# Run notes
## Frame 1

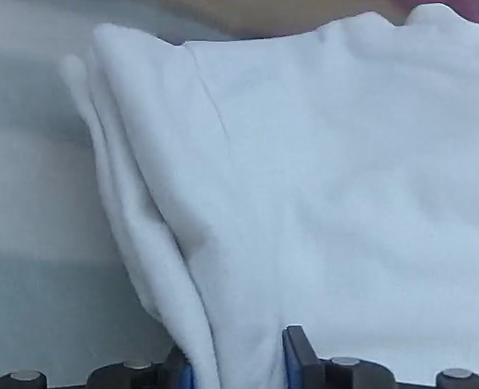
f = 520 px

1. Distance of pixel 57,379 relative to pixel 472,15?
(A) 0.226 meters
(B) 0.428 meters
(B) 0.428 meters
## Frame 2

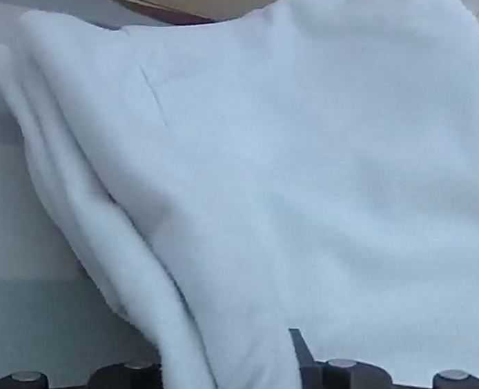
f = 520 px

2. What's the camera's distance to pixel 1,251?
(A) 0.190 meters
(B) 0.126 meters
(A) 0.190 meters
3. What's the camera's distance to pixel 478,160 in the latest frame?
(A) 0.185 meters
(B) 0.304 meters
(A) 0.185 meters
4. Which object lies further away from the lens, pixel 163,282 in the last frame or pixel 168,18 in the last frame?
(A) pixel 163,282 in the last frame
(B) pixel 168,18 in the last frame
(B) pixel 168,18 in the last frame
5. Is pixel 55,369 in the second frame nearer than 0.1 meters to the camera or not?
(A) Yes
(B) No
(B) No
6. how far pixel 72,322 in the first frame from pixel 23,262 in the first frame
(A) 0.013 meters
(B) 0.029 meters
(B) 0.029 meters
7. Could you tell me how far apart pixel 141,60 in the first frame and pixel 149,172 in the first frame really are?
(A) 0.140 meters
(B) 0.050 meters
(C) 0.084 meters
(B) 0.050 meters
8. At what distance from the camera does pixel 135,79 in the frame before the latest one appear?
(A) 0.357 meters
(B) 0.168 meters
(B) 0.168 meters
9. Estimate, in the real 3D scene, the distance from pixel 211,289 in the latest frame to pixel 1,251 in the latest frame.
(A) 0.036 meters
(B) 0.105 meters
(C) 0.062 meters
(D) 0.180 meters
(B) 0.105 meters
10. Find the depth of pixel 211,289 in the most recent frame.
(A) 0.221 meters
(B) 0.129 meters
(B) 0.129 meters
